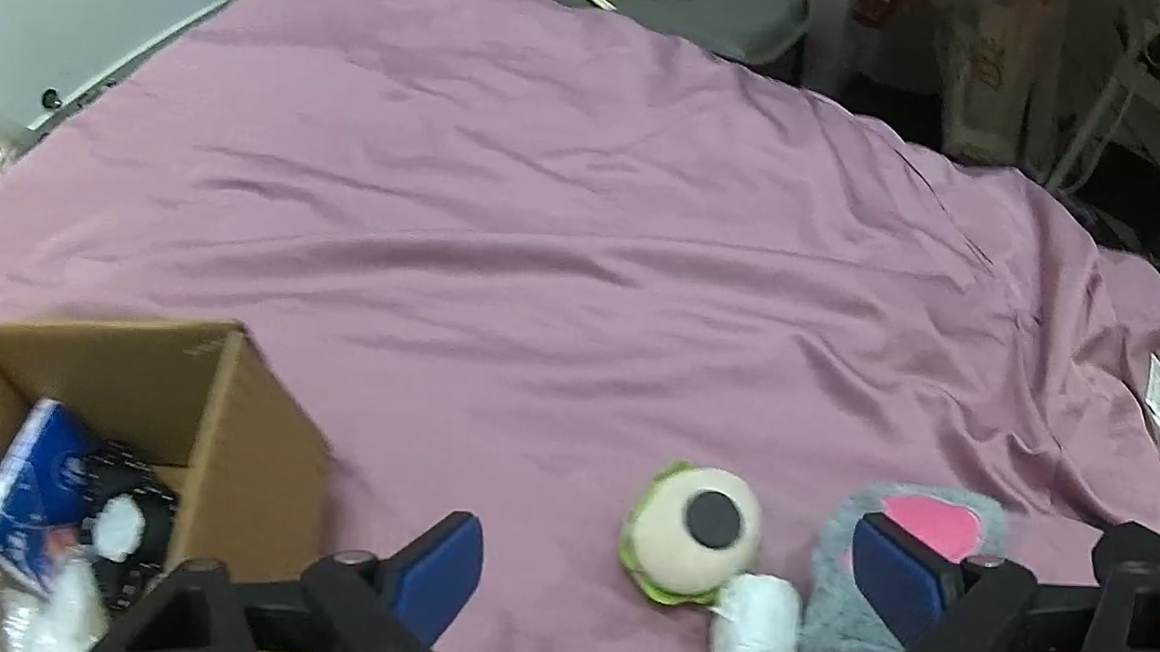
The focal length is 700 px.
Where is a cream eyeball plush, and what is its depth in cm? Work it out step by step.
Location: (689, 536)
Opposite edges: (649, 486), (731, 577)
Apparent size = √((731 − 649)² + (577 − 486)²) = 122 px
Physical size ≈ 4.6 cm
Depth = focal length × physical size / apparent size = 700 × 4.6 / 122 = 26.4 cm
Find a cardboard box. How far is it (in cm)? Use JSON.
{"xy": [192, 394], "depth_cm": 20.4}
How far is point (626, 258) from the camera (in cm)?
34.4
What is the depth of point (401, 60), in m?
0.446
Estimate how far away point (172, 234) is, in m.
0.329
